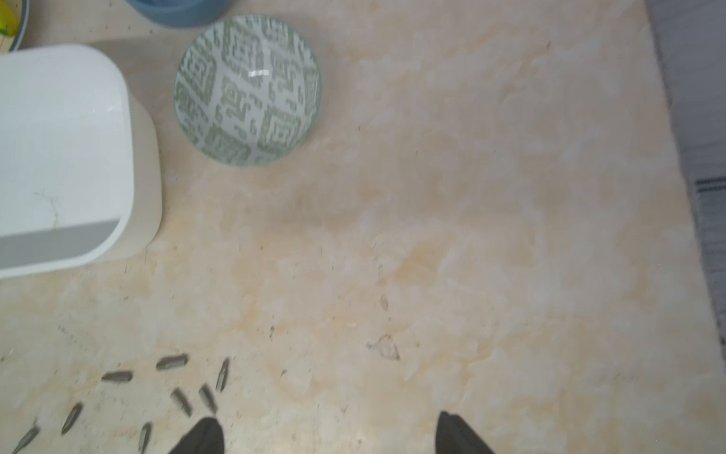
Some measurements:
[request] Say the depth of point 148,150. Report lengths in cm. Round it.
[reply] 25 centimetres, roughly.
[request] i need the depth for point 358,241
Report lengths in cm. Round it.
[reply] Estimated at 29 centimetres.
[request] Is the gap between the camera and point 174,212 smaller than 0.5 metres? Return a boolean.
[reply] True
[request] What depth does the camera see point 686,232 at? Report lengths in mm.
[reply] Roughly 322 millimetres from the viewpoint.
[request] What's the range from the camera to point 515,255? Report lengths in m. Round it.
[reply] 0.30 metres from the camera.
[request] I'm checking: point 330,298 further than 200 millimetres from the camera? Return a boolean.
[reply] True
